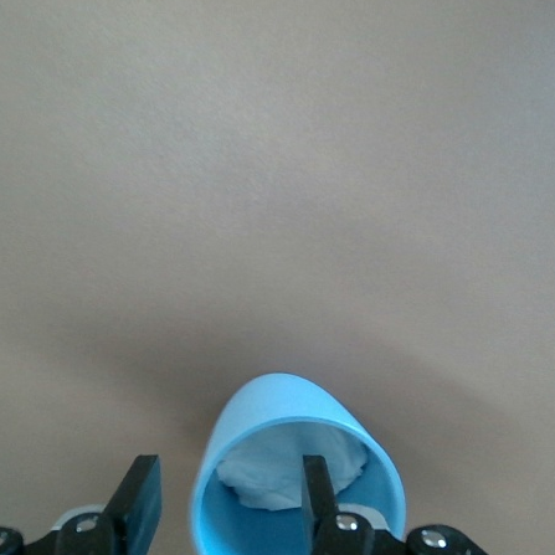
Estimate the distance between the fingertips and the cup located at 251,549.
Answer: 7.5 cm
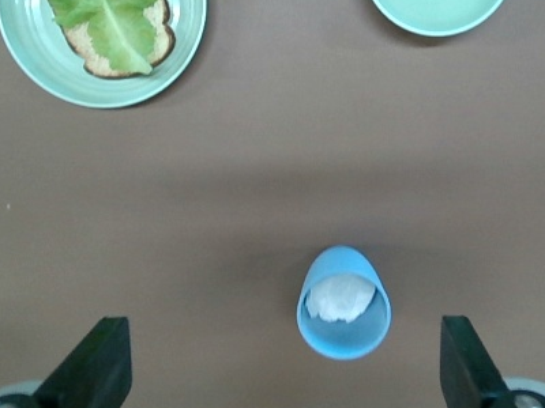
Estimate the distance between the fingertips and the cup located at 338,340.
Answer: 33.7 cm
